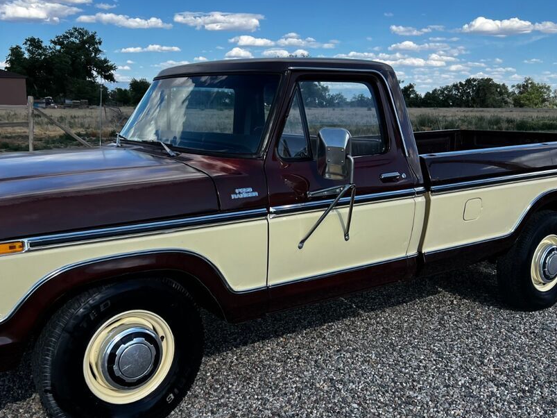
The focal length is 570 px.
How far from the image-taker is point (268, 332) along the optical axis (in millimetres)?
4227

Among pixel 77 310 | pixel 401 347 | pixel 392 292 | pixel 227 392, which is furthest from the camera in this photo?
pixel 392 292

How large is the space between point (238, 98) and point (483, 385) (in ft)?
7.70

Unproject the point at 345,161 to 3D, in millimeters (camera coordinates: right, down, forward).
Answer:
(364, -257, 3085)

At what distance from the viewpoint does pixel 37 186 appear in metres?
2.70

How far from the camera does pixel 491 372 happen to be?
3.69 meters

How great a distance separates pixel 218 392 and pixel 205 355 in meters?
0.50

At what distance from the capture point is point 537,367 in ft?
12.4

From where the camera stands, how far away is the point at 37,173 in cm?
297

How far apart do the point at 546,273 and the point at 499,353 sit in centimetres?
109

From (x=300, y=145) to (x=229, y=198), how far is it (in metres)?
0.64

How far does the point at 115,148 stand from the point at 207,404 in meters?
1.83

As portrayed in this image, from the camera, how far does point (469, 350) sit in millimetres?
3991

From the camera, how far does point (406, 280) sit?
4.03m

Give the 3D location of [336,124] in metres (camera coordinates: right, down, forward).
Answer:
(0.37, -0.55, 3.69)

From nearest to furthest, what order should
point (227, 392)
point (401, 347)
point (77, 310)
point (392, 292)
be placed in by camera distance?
point (77, 310) < point (227, 392) < point (401, 347) < point (392, 292)

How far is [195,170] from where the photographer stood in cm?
313

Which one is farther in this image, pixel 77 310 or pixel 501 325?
pixel 501 325

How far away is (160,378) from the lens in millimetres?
3017

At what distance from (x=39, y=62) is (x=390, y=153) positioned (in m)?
80.3

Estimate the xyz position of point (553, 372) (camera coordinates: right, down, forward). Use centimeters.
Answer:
(180, 107, 372)

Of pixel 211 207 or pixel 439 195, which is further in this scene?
pixel 439 195

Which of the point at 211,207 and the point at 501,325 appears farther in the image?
the point at 501,325
